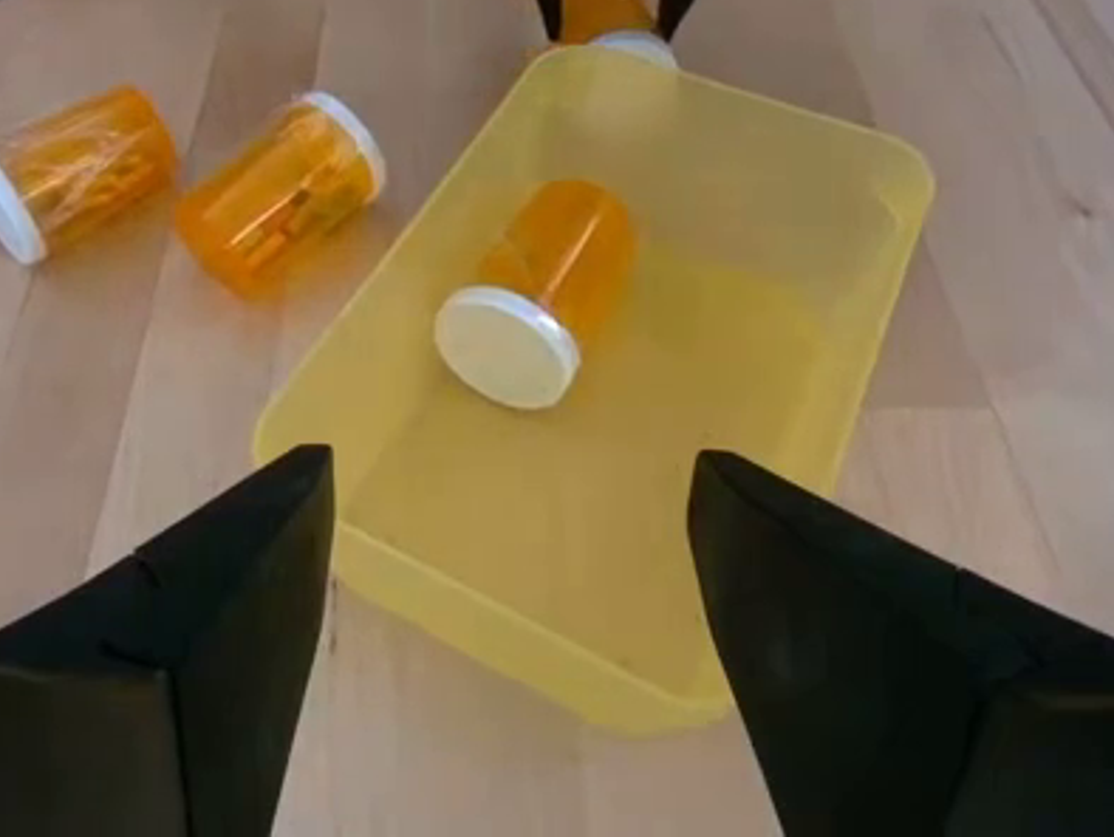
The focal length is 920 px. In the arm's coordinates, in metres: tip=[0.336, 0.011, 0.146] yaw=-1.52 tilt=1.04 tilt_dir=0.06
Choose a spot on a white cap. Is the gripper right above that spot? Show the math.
White cap: at (510, 346)
Spot straight below the gripper: (487, 809)
Offset right in the picture ≈ 0.011 m
Offset up in the picture ≈ 0.120 m
Picture right, in the arm's axes = (cos(yaw), sin(yaw)) = (cos(-1.52), sin(-1.52)) = (0.051, -0.999)
Picture up, in the arm's axes = (-sin(yaw), cos(yaw)) = (0.999, 0.051)
Move = offset right · picture right + offset up · picture up = 0.011 · (0.051, -0.999) + 0.120 · (0.999, 0.051) = (0.120, -0.005) m
Goal = tip + move = (0.336, 0.011) + (0.120, -0.005) = (0.456, 0.006) m
Distance to move = √(0.120² + (-0.005)²) = 0.120 m
Lined up (within 0.02 m)? 0.120 ≥ 0.02, so no
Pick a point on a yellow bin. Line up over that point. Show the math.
Yellow bin: at (510, 510)
Spot straight below the gripper: (487, 809)
Offset right in the picture ≈ 0.010 m
Offset up in the picture ≈ 0.082 m
Picture right, in the arm's axes = (cos(yaw), sin(yaw)) = (cos(-1.52), sin(-1.52)) = (0.051, -0.999)
Picture up, in the arm's axes = (-sin(yaw), cos(yaw)) = (0.999, 0.051)
Move = offset right · picture right + offset up · picture up = 0.010 · (0.051, -0.999) + 0.082 · (0.999, 0.051) = (0.082, -0.006) m
Goal = tip + move = (0.336, 0.011) + (0.082, -0.006) = (0.418, 0.005) m
Distance to move = √(0.082² + (-0.006)²) = 0.082 m
Lined up before moving (within 0.02 m)? 0.082 ≥ 0.02, so no
